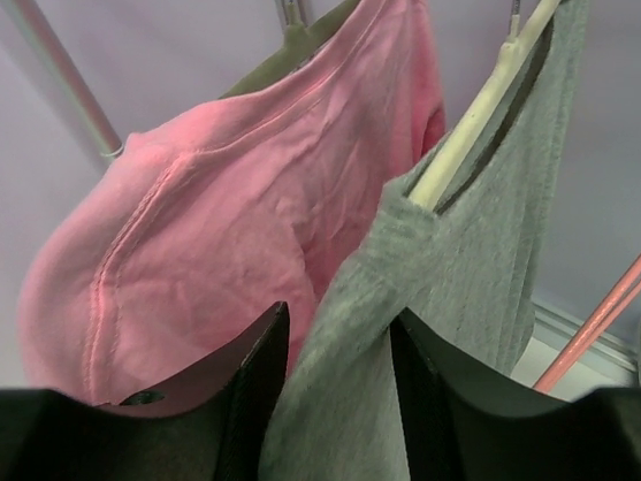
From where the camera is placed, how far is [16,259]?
455 mm

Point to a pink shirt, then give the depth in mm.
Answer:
(221, 228), 180 mm

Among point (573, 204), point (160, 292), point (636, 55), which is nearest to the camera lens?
point (160, 292)

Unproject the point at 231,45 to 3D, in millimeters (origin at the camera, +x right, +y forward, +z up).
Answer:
(-105, 545, 231)

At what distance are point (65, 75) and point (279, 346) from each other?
0.318 m

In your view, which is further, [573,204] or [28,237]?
[573,204]

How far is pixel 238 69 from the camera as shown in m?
0.567

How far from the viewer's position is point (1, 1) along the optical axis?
0.305 meters

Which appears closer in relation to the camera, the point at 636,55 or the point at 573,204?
the point at 636,55

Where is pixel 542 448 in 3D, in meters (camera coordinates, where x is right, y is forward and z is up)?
(0.022, 0.043, -0.021)

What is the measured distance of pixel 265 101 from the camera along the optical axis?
0.631 feet

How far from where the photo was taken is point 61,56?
0.338m

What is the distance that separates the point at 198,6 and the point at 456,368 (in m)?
0.516

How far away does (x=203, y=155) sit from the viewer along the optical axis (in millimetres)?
165

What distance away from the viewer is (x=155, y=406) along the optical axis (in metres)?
0.070

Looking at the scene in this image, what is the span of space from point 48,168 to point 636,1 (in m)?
0.526

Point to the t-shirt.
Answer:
(474, 262)

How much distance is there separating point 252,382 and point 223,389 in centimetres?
1.6

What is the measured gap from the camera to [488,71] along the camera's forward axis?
1.502 ft
